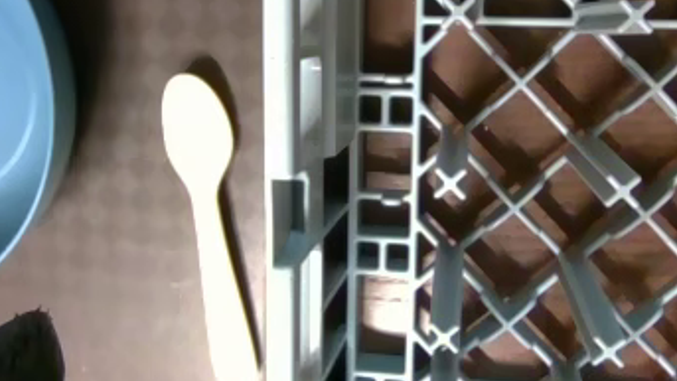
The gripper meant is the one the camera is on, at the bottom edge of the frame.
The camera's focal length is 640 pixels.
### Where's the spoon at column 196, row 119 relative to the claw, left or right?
left

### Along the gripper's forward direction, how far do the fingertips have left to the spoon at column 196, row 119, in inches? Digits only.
7.9

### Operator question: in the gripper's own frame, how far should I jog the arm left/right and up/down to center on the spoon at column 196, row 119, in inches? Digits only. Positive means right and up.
-3.1, -1.9

